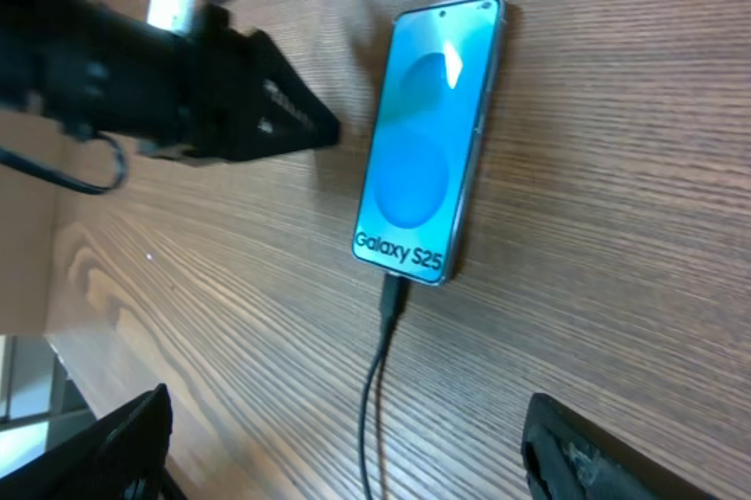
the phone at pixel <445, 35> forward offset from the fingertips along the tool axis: 18.8 centimetres
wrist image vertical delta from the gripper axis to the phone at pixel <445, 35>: up by 7.5 centimetres
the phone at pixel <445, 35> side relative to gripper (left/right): right
